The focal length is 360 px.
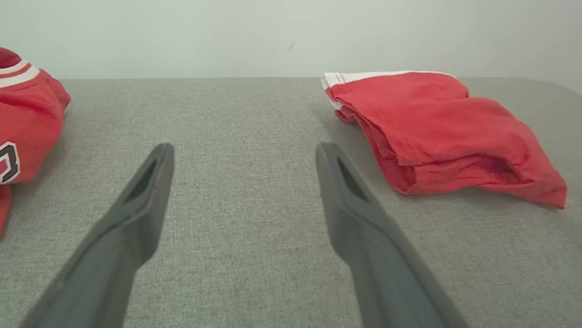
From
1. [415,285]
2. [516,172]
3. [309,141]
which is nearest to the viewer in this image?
[415,285]

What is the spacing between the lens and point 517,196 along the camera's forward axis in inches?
12.53

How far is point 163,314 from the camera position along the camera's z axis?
197 mm

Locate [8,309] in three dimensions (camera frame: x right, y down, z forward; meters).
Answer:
(-0.156, 0.082, 0.181)

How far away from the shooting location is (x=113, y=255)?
0.219 feet

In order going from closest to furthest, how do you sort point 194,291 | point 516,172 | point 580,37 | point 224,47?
point 194,291 → point 516,172 → point 224,47 → point 580,37

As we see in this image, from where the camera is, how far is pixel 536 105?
52.5 cm

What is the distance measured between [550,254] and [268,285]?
0.686 feet

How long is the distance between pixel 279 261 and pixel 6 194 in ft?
0.634

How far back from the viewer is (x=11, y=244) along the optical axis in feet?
0.686

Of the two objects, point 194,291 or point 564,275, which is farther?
point 564,275

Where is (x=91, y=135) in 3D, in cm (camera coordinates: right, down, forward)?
(-18.3, -2.6, 31.0)

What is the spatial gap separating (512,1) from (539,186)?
1.984 ft

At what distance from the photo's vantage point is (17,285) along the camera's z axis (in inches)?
7.53

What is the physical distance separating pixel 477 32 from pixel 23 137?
2.643ft

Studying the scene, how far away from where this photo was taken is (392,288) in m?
0.071

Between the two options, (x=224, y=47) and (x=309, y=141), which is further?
(x=224, y=47)

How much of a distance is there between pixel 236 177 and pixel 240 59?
0.414 m

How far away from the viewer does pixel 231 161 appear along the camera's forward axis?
30.4 cm

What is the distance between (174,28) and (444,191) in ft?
1.631

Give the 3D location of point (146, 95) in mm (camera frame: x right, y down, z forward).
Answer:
(-166, -79, 397)

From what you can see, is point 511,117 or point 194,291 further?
point 511,117

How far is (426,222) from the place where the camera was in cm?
28.4
